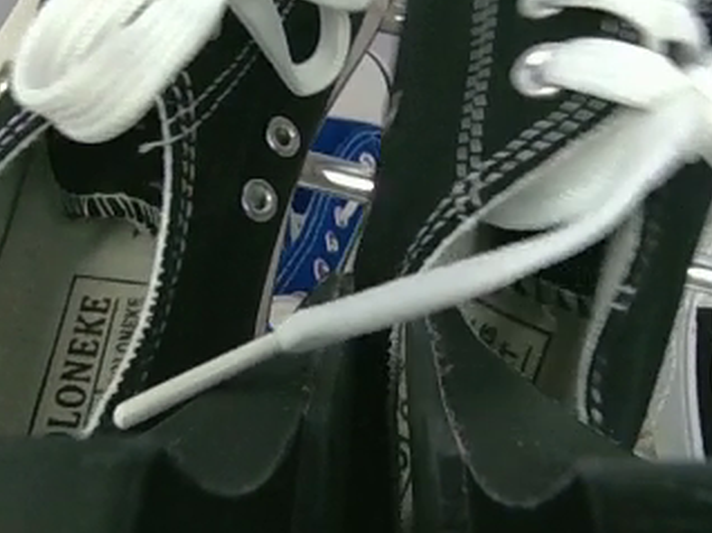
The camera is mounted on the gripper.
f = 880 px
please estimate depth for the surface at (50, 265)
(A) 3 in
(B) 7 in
B
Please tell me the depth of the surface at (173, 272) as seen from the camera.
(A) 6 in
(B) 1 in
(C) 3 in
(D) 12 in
A
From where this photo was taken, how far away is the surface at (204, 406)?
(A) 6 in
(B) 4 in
B
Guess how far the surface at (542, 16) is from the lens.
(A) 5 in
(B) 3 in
A
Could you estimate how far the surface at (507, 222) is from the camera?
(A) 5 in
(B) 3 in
A
